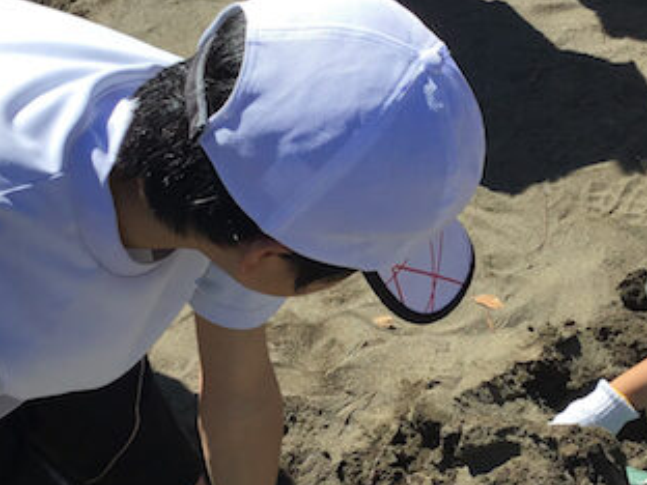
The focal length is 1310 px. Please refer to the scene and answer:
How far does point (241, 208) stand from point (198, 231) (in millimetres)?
72

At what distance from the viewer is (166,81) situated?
1.44 m

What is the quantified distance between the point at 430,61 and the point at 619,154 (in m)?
2.33

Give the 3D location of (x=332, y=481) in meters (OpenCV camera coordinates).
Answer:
(0.02, 0.50, 2.73)

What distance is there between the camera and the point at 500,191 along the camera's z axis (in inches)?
137

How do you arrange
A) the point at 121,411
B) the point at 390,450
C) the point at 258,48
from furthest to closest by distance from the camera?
1. the point at 390,450
2. the point at 121,411
3. the point at 258,48

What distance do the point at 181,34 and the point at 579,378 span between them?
1.98 m

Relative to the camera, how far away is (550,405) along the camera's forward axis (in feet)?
9.36

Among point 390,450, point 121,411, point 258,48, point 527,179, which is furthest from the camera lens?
point 527,179

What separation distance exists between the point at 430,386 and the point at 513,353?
206 millimetres

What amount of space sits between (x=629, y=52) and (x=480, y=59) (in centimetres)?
45

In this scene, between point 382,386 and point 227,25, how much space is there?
168 cm

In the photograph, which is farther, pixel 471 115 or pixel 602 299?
pixel 602 299

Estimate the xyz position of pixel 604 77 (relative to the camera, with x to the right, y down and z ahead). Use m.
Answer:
(0.82, -0.48, 3.82)

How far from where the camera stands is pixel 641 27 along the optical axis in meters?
4.00

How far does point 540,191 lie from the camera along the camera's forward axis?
11.4 feet

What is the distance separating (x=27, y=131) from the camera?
1432 mm

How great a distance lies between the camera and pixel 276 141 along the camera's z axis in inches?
50.3

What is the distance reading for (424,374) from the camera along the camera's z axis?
2961 mm

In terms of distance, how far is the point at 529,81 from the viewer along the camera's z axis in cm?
386

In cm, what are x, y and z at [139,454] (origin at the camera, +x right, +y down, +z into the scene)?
(-27, 32, 197)

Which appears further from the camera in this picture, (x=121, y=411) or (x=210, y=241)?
(x=121, y=411)
